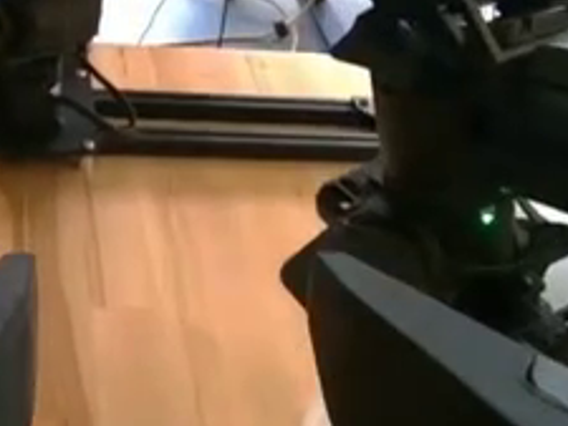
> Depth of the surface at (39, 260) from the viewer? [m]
approximately 0.605 m
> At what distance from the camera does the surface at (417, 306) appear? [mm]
approximately 94 mm
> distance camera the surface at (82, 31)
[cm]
approximately 62.6 cm
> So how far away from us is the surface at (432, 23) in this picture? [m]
approximately 0.342 m
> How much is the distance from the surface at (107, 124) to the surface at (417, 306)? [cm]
approximately 65.2 cm
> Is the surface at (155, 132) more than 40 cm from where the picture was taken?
yes
